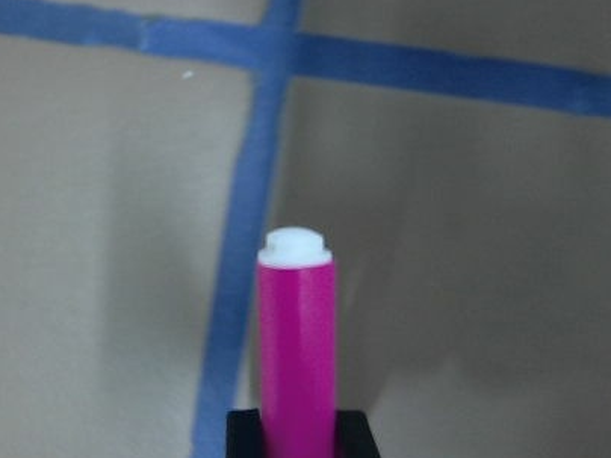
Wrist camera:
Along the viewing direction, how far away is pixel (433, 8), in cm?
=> Approximately 16.2 centimeters
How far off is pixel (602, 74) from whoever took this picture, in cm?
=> Approximately 16.4 centimeters
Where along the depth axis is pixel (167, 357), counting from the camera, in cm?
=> Approximately 17.6 centimeters
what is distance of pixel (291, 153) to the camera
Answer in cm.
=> Approximately 16.8 centimeters
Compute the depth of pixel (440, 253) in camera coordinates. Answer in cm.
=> Approximately 17.1 centimeters
